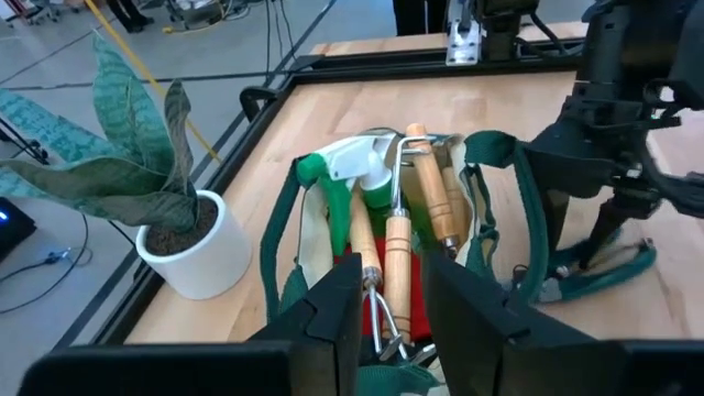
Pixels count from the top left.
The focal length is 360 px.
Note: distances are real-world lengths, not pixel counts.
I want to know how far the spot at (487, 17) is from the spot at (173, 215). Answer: 52.2cm
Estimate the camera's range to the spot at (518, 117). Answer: 48.8cm
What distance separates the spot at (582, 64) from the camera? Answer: 26.4cm
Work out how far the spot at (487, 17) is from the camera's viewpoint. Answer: 54.3cm
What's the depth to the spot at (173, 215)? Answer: 31.9cm
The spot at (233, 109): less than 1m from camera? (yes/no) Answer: No
